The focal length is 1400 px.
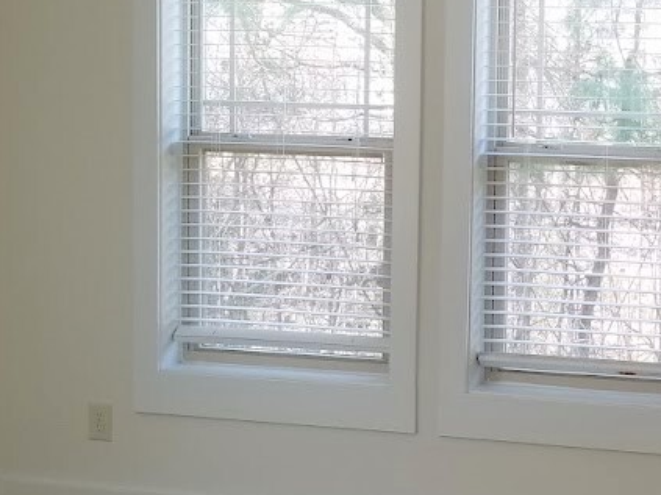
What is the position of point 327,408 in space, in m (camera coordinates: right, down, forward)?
(-0.01, 0.48, 4.19)

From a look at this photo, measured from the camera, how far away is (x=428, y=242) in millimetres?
4036

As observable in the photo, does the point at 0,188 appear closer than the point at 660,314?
No

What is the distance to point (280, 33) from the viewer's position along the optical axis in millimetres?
4200

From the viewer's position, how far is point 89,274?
4452 millimetres

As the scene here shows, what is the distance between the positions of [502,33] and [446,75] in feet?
0.67

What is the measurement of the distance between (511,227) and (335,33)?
76 cm

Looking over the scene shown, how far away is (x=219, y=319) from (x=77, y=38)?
37.0 inches

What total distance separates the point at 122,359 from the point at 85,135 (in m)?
0.69

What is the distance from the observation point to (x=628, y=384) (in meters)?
3.94

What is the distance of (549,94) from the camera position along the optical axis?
3.92m

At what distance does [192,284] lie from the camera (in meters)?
4.40

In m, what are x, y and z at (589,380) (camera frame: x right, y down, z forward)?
(0.74, 0.38, 3.98)

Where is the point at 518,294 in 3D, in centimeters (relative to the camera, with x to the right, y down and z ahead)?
(54, 13, 401)

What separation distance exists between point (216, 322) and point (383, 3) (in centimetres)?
110

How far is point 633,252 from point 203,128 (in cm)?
136

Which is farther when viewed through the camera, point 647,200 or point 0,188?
point 0,188

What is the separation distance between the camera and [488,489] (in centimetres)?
403

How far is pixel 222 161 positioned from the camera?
14.2 ft

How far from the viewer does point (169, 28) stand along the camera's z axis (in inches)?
169
